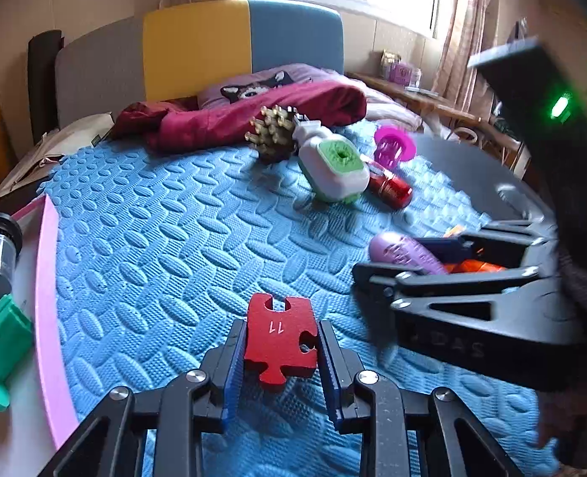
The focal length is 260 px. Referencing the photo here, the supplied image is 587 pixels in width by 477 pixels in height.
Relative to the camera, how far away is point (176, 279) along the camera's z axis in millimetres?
153

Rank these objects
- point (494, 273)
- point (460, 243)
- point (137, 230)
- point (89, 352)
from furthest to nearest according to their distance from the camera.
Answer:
point (137, 230), point (460, 243), point (89, 352), point (494, 273)

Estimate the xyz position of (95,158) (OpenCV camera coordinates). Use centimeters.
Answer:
(-28.5, -12.5, 28.4)

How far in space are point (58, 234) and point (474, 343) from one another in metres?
0.30

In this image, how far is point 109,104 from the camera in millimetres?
645

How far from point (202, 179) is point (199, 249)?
9.7cm

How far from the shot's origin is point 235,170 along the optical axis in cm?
25.5

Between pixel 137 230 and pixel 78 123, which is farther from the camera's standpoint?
pixel 78 123

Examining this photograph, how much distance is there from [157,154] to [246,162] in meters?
0.12

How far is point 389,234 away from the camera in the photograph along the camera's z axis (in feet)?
0.54

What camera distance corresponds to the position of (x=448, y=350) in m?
0.07

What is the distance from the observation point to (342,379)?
74 mm

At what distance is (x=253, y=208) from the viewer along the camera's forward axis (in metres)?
0.21

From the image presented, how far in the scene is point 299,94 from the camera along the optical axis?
0.33 metres

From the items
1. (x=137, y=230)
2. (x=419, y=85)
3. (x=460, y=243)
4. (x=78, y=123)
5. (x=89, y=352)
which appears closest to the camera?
(x=89, y=352)

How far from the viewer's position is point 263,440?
0.09 meters

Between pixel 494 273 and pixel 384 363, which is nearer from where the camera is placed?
pixel 494 273

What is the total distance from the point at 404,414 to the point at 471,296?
4.9 centimetres

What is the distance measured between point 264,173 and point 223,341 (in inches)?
6.88

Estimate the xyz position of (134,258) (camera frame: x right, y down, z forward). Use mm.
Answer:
(-114, 13, 161)

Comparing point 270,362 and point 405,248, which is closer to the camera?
point 270,362

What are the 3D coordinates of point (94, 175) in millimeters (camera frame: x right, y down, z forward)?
(-246, -86, 247)
